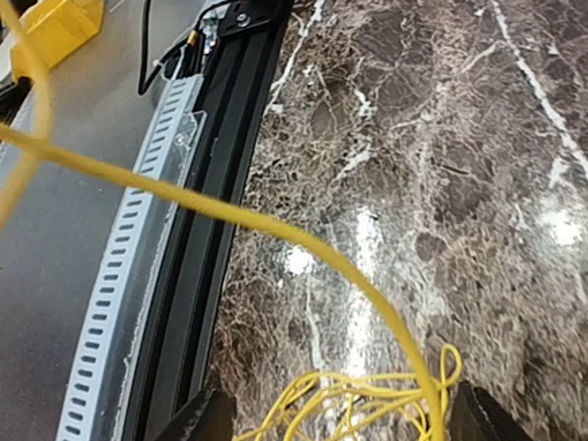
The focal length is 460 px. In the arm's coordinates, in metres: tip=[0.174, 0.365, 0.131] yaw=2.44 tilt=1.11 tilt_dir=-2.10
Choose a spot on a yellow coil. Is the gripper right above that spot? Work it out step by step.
Yellow coil: pixel (359, 402)
Where the gripper would land: (432, 438)
Offset right in the image ≈ -0.035 m
Offset up in the image ≈ 0.021 m
Image right, in the arm's axes = (cos(yaw), sin(yaw)) = (cos(2.44), sin(2.44)) = (-0.764, 0.645)
Image up, in the arm's axes = (-sin(yaw), cos(yaw)) = (-0.645, -0.764)
Move = offset right × image right + offset up × image up = -0.035 × (-0.764, 0.645) + 0.021 × (-0.645, -0.764) = (0.013, -0.039) m
Target = tip + move = (0.174, 0.365) + (0.013, -0.039) = (0.187, 0.326) m
Distance to move = √(0.013² + (-0.039)²) = 0.041 m
Lined up (within 0.02 m)? 0.041 ≥ 0.02, so no
